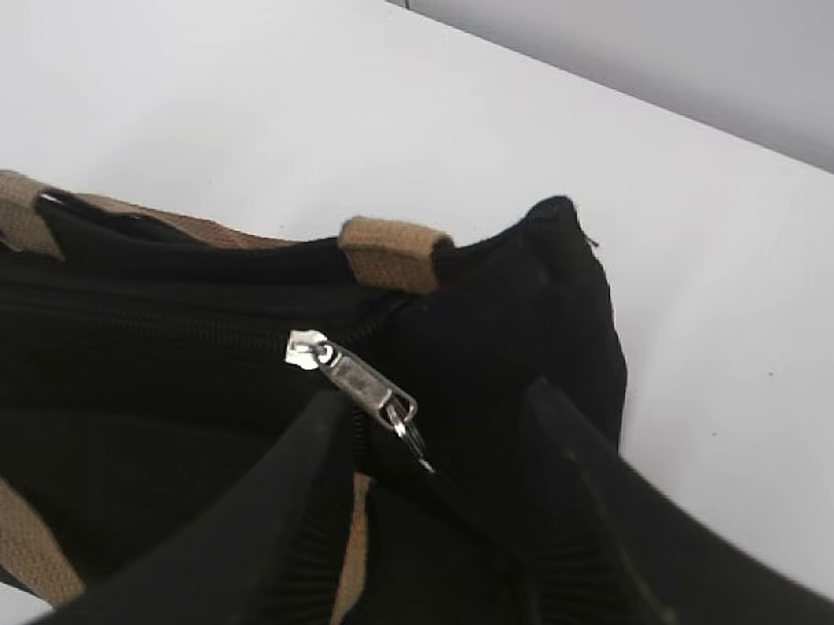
**Question:** Determine whether the gripper is lined up with the zipper near (208,331) to a tolerance of 3 cm. True or false?
**Answer:** false

**Question:** If the end effector travels 9 cm straight along where it's pointed, does it stop short of the zipper near (208,331)? True or false?
**Answer:** false

